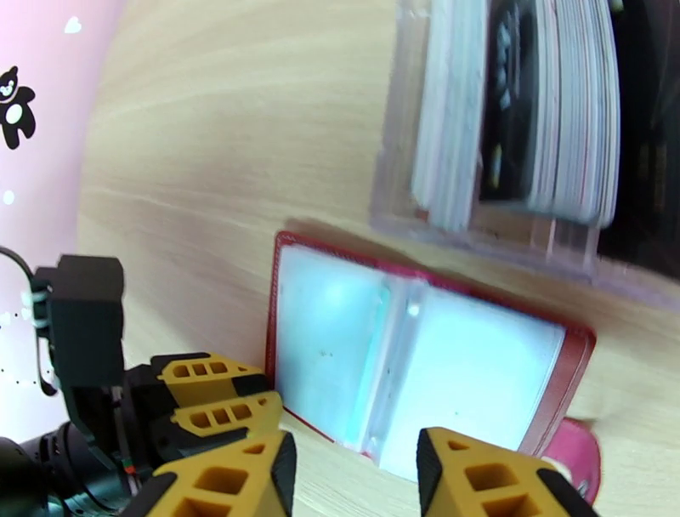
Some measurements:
Q: Depth difference? pixel (397, 59) vs. the credit cards at (519, 110). Report lengths in millimetres.
A: roughly 72 mm
Q: Distance to pixel (263, 279) exceeds distance to pixel (486, 70) by how much in millimetres?
A: roughly 125 mm
Q: Does pixel (232, 123) or pixel (317, 217) sit farther from the camera?
A: pixel (232, 123)
Q: Find the distance between pixel (266, 291) and the camera. Report lengths in millimetres.
A: roughly 201 mm
Q: distance from camera to pixel (449, 363) in millimetres?
A: roughly 141 mm
Q: need distance the credit cards at (519, 110) to pixel (486, 70)
Report lengths in millimetres.
A: roughly 15 mm
